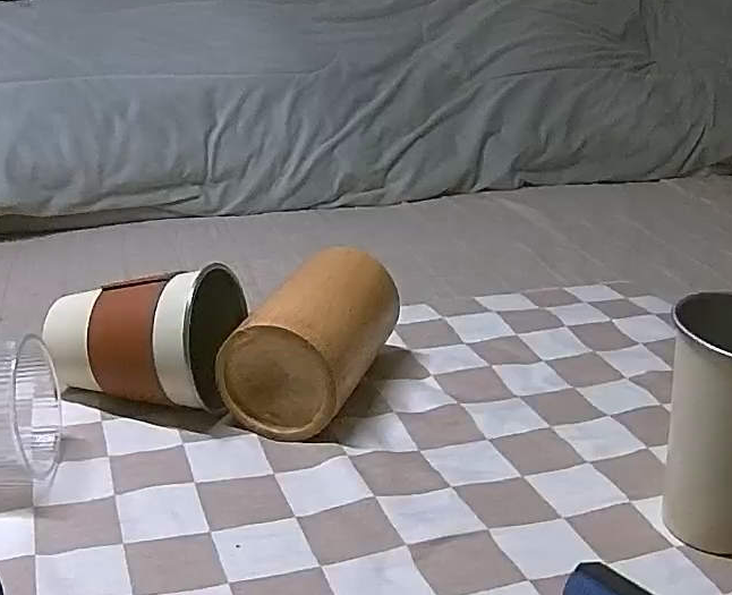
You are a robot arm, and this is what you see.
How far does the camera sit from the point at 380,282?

19.7 in or so.

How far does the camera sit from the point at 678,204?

47.1 in or so.

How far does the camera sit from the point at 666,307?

24.5 in or so.

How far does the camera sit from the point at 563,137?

49.8 in or so.

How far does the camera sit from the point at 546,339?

22.1 in or so.

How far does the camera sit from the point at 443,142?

47.7 in or so.

